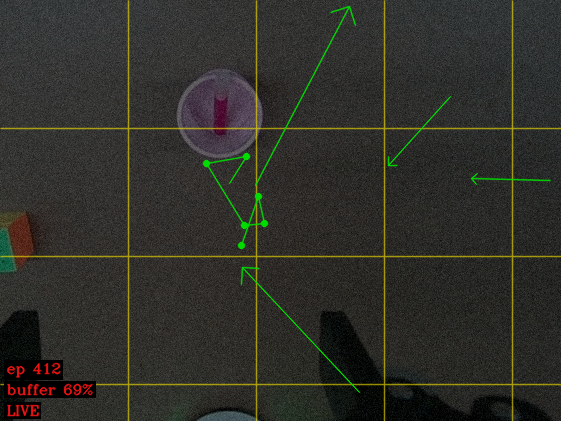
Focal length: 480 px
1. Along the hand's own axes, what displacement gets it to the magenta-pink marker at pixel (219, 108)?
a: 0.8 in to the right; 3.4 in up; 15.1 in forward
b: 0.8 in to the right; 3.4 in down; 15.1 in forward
a: 0.8 in to the right; 3.4 in up; 15.1 in forward
